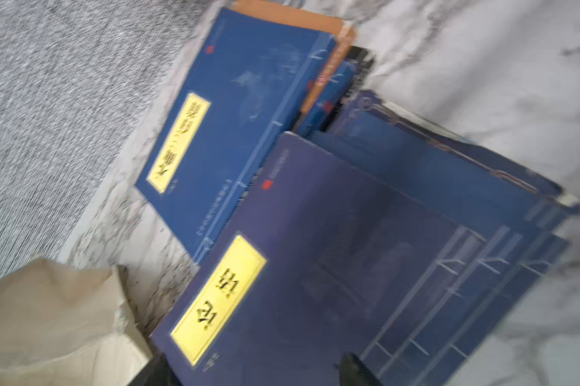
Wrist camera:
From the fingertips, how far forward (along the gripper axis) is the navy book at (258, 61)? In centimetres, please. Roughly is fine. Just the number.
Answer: 19
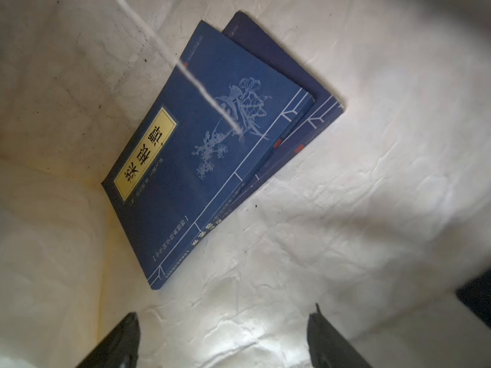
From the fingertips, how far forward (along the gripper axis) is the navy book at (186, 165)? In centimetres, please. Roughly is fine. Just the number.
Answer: 12
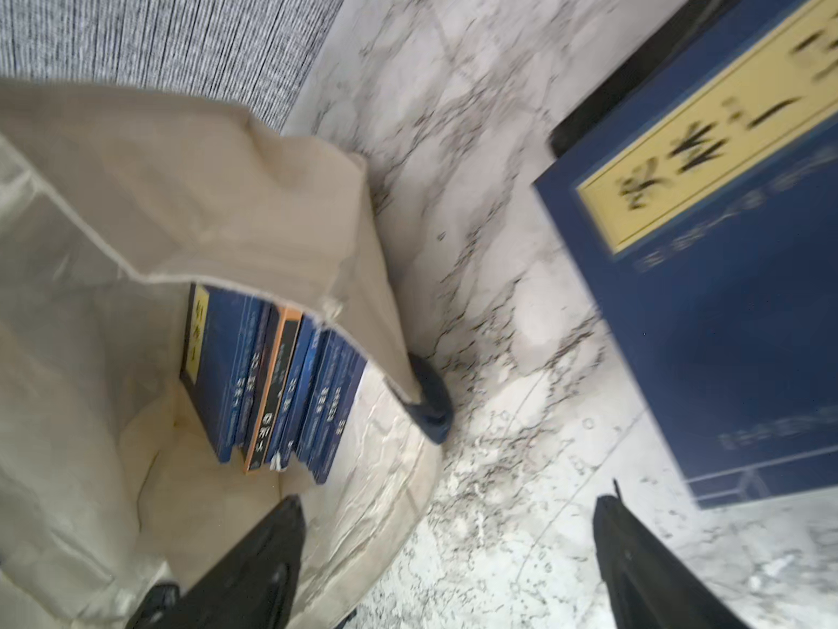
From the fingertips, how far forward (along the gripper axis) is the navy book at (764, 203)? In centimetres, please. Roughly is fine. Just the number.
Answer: 4
